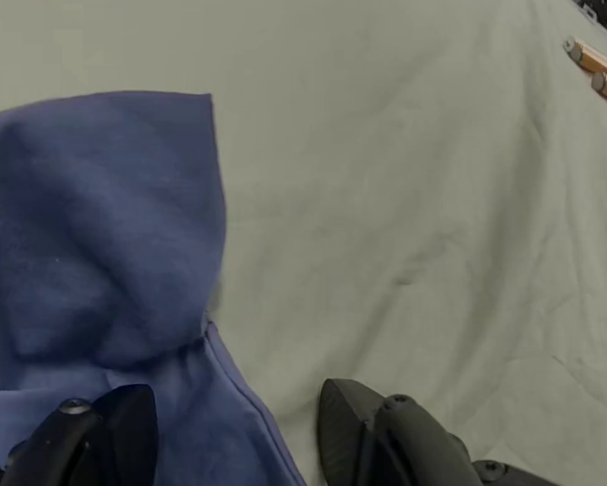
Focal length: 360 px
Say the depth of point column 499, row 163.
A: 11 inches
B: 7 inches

B: 7 inches

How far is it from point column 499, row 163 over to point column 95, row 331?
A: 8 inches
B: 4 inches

A: 8 inches

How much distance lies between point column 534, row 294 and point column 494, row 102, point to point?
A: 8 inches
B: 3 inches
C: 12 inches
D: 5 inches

D: 5 inches

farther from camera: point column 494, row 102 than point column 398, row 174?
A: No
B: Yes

B: Yes

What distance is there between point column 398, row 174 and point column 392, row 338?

3 inches.

